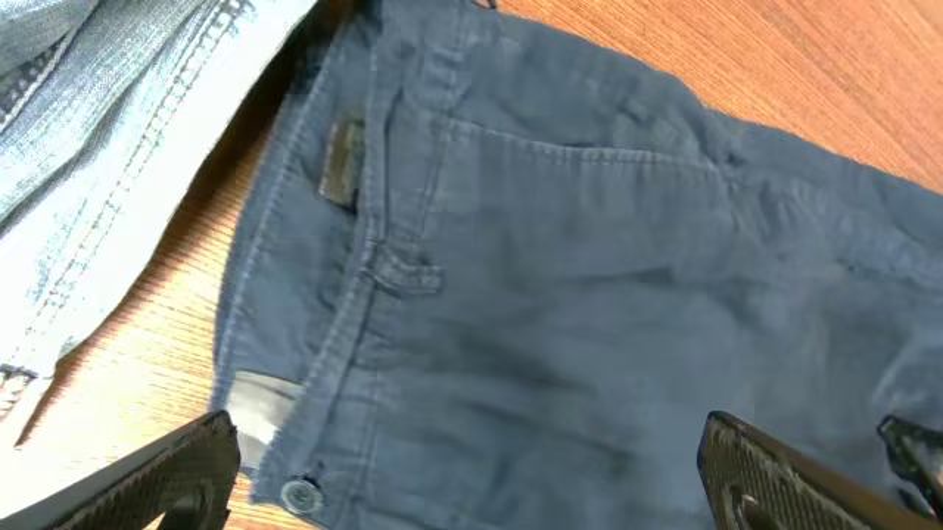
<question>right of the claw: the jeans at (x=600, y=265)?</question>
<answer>yes</answer>
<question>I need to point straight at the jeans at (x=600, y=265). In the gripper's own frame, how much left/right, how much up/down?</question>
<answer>2.7 in right; 1.6 in down</answer>
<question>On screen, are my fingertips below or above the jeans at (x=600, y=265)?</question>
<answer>below</answer>
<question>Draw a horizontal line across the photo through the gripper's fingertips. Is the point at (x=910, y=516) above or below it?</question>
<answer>below</answer>
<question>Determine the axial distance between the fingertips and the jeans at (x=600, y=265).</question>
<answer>6.2 in</answer>
